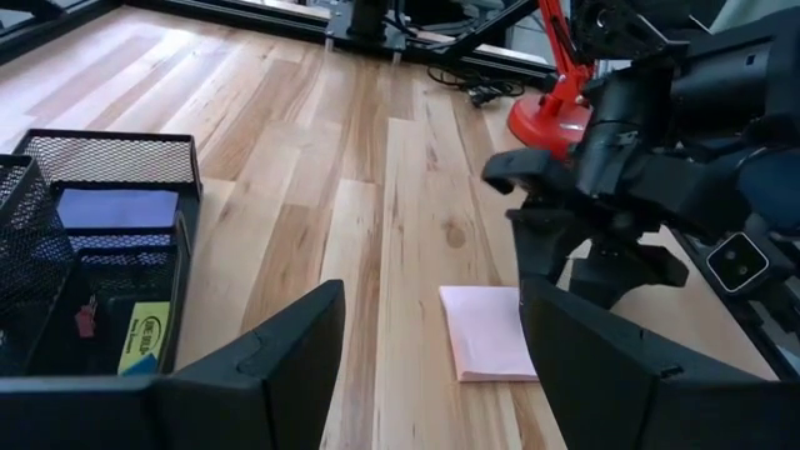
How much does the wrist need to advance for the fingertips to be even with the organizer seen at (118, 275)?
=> Approx. 128 mm.
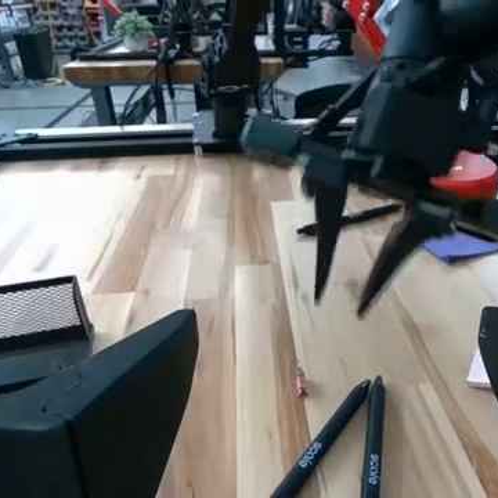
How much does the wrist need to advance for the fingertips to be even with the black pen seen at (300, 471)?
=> Approx. 96 mm.
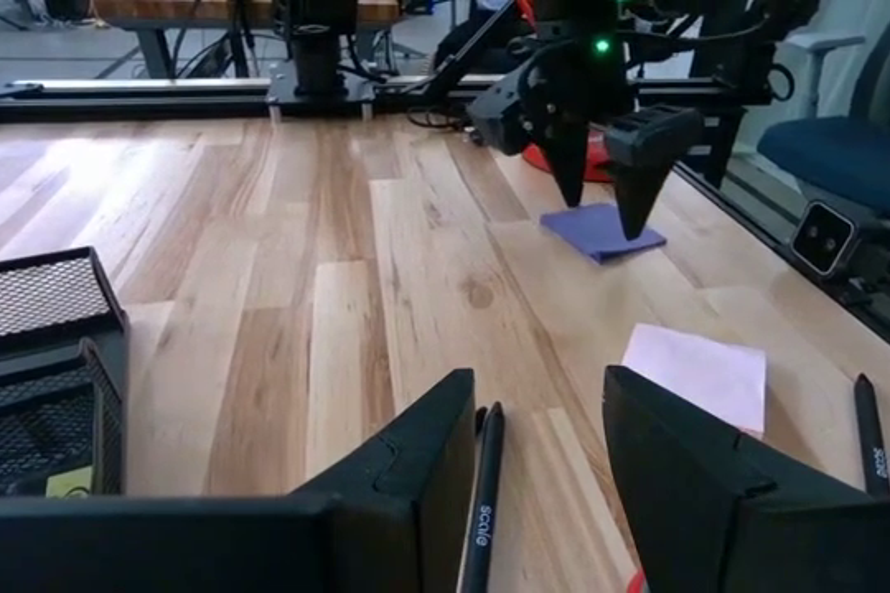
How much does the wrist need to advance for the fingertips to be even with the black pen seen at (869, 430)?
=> Approx. 145 mm.
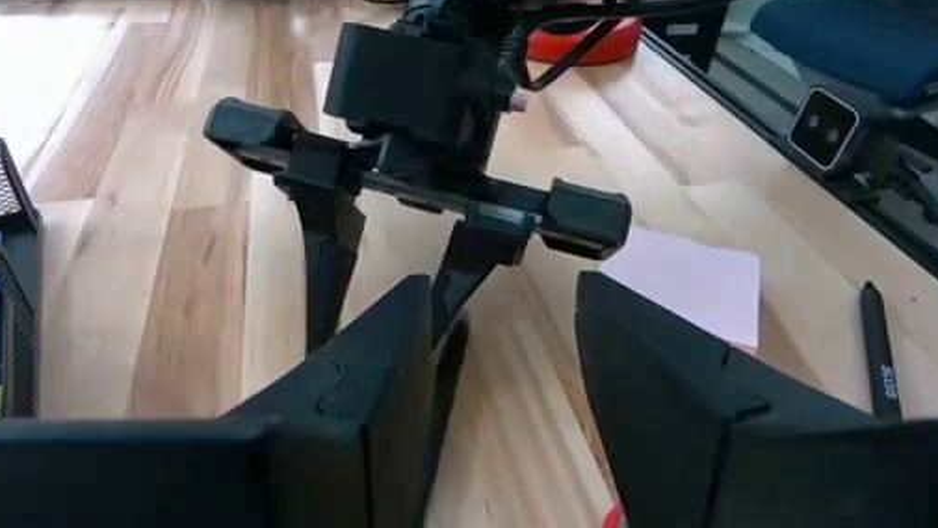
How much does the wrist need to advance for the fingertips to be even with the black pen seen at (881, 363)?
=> Approx. 135 mm.
